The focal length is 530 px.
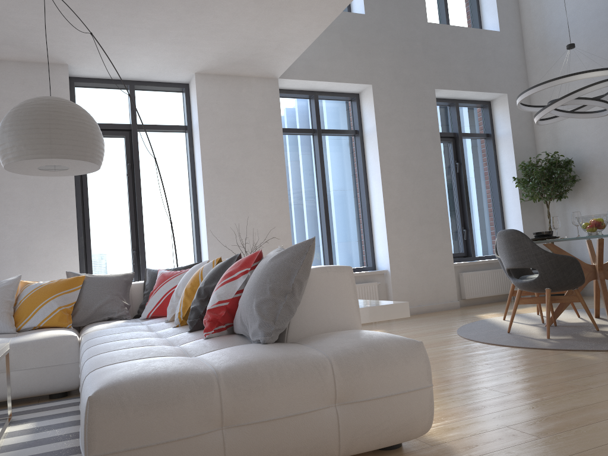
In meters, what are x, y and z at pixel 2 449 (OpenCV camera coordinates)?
(-1.40, 1.02, 2.44)

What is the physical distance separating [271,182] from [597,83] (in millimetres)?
3396

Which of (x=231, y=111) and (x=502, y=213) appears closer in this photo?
(x=231, y=111)

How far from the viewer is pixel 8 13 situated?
14.2 ft

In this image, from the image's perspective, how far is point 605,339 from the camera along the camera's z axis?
3848 mm

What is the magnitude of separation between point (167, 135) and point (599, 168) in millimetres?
5562

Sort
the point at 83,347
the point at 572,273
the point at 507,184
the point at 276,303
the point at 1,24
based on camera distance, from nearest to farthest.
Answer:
the point at 276,303, the point at 83,347, the point at 572,273, the point at 1,24, the point at 507,184

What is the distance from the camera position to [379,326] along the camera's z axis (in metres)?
5.81

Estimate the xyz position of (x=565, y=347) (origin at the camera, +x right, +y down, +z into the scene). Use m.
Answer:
(1.83, 0.84, 3.69)

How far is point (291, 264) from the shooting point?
2.21m

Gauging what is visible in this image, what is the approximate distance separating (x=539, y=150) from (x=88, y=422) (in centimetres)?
769

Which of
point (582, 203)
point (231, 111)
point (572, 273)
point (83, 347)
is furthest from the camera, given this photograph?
point (582, 203)

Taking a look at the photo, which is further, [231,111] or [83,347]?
[231,111]

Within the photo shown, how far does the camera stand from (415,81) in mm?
7108

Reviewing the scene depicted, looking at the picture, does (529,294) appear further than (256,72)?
No

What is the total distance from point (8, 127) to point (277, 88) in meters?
3.76

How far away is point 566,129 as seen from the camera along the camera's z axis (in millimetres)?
7373

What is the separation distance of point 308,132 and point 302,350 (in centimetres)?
518

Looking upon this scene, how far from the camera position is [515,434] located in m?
2.08

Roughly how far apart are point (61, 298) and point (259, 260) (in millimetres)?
2283

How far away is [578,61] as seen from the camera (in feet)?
23.4

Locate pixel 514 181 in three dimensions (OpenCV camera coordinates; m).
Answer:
(3.08, -0.68, 7.70)

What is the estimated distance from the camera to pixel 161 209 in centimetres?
608
